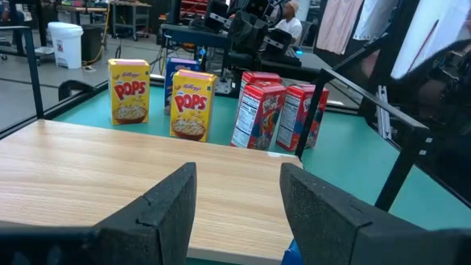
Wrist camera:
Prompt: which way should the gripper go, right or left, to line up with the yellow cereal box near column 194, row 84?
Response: left

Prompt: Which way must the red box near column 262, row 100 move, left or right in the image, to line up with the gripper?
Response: left

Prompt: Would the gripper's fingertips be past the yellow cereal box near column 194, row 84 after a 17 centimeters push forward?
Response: no

